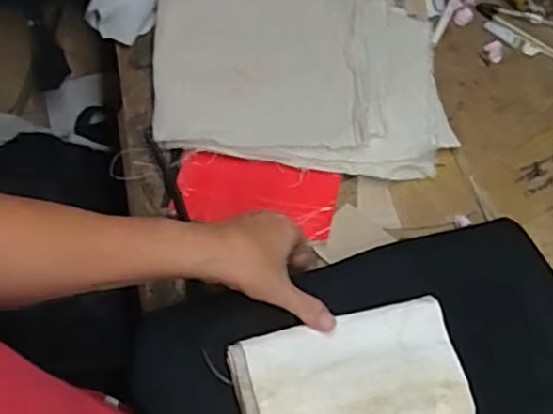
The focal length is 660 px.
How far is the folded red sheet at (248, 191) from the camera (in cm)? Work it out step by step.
Edges: (176, 181), (335, 209)
Real size ≈ 14.7 cm
Apparent size = √((335 − 176)² + (209 − 181)²) = 161 px
Distance = focal length × real size ÷ apparent size = 660 × 14.7 ÷ 161 = 60.3 cm
